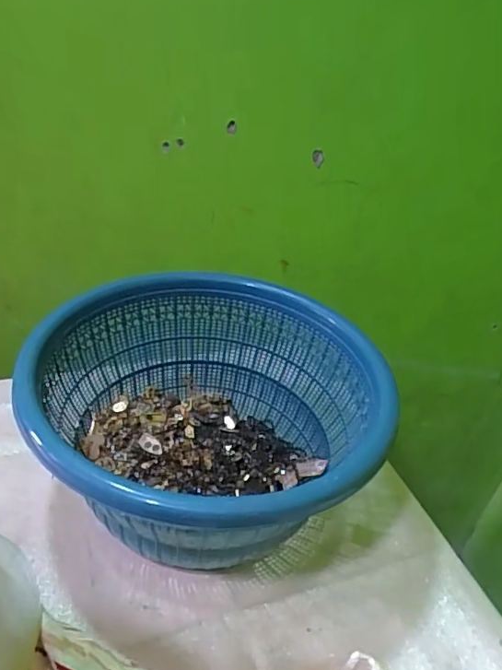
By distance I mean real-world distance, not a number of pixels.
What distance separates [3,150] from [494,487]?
1360mm

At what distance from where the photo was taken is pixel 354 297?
121.0 cm

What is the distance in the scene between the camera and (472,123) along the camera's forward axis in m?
0.930

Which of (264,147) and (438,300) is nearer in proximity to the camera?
(264,147)

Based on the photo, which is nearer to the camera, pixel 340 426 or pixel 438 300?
pixel 340 426

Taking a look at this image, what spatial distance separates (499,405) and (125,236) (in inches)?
38.40

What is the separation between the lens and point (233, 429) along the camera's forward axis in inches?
28.57

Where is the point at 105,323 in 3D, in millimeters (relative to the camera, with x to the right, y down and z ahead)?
(-184, -14, 684)

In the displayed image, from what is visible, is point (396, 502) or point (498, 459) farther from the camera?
point (498, 459)

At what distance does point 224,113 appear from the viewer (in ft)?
2.791

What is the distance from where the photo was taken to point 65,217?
4.042 feet

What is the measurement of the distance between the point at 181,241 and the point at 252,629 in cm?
93.1

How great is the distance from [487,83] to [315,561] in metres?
0.778

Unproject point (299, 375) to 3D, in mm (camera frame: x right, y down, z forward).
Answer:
(65, 55, 734)

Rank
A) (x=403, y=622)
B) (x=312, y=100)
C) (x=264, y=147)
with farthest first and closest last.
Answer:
1. (x=264, y=147)
2. (x=312, y=100)
3. (x=403, y=622)

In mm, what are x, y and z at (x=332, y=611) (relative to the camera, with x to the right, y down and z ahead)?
(86, 294, 570)

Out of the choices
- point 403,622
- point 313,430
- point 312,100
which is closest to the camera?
point 403,622

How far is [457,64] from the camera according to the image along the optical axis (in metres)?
0.846

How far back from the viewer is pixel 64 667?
221mm

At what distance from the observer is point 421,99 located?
87.5cm

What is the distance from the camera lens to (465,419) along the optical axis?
4.282ft

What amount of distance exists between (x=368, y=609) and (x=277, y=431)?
25.9 centimetres

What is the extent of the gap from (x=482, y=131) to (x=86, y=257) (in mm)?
967
